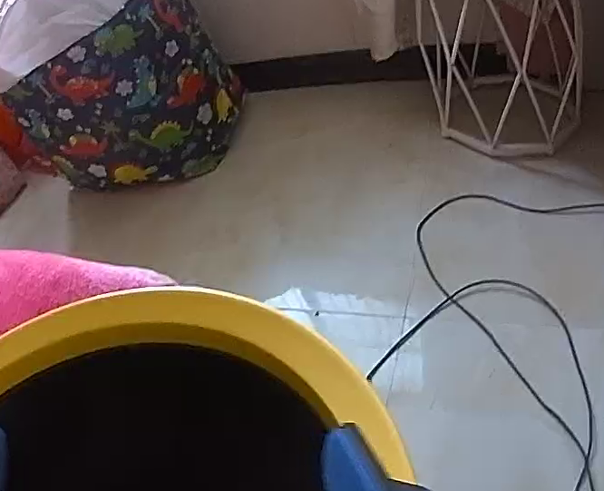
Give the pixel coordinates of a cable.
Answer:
(513, 311)

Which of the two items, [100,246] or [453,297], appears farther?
[100,246]

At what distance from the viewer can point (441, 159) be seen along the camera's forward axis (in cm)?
115.3

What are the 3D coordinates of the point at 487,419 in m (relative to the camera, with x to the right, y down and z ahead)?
(0.267, 0.230, 0.718)

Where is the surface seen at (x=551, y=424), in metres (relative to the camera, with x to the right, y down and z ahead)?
(0.355, 0.229, 0.683)

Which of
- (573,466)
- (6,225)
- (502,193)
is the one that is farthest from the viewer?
(6,225)

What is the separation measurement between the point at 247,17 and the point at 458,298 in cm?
92.1

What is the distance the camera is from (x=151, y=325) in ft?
0.858

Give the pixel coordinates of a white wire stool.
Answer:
(505,58)

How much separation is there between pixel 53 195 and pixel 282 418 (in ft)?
4.583

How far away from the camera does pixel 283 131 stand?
1.371m

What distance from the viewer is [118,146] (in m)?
1.207

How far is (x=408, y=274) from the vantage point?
952 millimetres

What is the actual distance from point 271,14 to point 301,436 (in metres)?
1.309

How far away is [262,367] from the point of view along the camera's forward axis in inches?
9.49

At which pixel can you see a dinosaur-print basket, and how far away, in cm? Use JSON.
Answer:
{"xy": [133, 103], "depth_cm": 113.8}

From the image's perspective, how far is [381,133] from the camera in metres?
1.269

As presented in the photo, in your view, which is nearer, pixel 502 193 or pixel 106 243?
pixel 502 193

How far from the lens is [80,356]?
0.882 feet

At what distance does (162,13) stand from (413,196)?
2.150 ft
